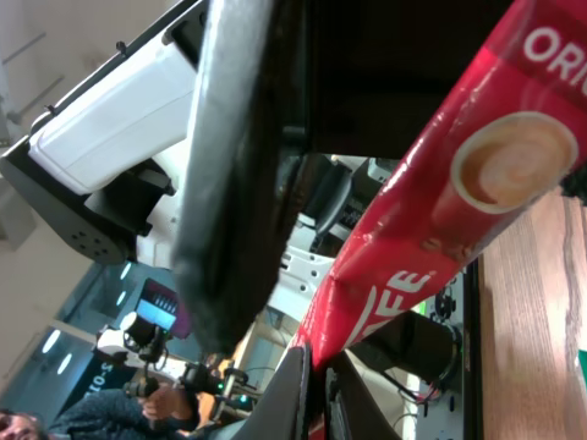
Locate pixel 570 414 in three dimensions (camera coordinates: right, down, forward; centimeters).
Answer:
(21.4, 15.1, 29.1)

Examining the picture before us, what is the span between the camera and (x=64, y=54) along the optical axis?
3092 mm

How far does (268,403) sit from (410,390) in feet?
1.308

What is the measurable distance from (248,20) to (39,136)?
0.984 ft

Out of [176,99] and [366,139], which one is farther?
[176,99]

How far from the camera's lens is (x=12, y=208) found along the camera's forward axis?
3459mm

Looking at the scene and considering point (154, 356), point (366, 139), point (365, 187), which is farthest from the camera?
point (365, 187)

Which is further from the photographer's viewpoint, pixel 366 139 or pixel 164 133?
pixel 164 133

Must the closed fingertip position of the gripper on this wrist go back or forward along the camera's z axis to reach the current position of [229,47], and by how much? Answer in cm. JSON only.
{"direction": "back", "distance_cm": 4.4}

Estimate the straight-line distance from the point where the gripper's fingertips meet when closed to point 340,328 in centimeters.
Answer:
1.5

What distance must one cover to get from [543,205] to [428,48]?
40.8 centimetres

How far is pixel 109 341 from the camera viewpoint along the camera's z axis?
1242 millimetres

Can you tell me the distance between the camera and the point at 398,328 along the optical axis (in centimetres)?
39.2

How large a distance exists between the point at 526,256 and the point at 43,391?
417.7 cm

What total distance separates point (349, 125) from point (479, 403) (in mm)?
376

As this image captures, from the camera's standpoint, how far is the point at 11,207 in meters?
3.457

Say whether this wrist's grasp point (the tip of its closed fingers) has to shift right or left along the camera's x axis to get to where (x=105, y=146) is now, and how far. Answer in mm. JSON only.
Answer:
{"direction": "left", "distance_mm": 132}

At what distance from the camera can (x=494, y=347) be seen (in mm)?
395

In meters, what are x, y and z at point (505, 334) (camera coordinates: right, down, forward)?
(0.216, 0.117, 0.389)

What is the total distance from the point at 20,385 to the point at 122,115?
417.9 centimetres

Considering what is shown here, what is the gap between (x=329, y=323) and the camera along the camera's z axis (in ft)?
0.280

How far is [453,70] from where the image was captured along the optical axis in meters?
0.098

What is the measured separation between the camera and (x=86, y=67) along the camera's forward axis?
322.5 cm

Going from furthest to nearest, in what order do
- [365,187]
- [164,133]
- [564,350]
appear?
1. [365,187]
2. [564,350]
3. [164,133]

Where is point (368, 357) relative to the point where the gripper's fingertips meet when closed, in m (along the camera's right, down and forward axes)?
(0.065, 0.094, 0.273)

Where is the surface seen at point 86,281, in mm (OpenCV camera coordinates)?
(-1947, 583, 3848)

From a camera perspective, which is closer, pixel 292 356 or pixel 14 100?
pixel 292 356
